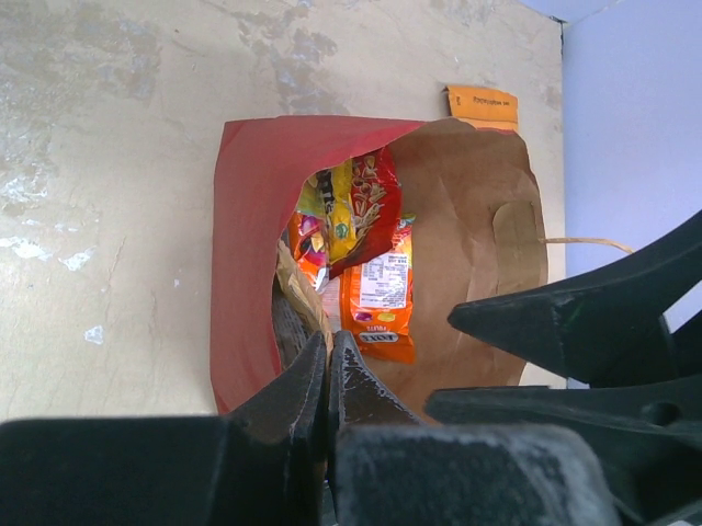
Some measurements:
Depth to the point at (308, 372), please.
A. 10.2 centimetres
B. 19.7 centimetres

A.

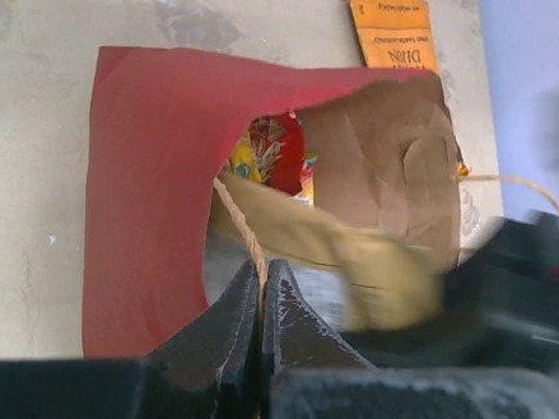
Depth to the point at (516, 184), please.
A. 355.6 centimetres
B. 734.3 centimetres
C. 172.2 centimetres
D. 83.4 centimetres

D.

